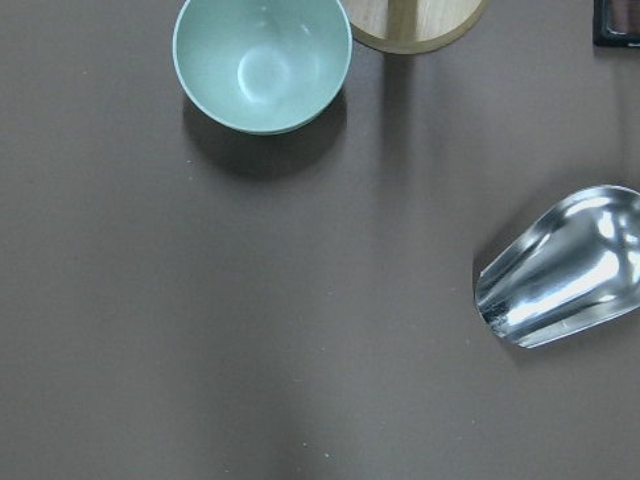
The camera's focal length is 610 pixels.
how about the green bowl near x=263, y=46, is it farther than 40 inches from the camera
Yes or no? No
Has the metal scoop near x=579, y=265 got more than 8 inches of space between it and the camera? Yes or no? Yes
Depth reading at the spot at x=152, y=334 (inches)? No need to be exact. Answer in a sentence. The spot at x=152, y=334 appears at a camera distance of 19 inches.
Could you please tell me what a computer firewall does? It filters network traffic.
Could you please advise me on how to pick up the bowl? Please grip it gently by the rim and keep it level as you lift it.
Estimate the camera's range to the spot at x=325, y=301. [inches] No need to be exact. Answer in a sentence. The z-distance from the camera to the spot at x=325, y=301 is 19 inches.
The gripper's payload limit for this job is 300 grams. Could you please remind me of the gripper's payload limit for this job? It is 300 grams.
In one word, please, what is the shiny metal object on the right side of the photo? Scoop
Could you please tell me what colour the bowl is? The bowl is a pale mint green.
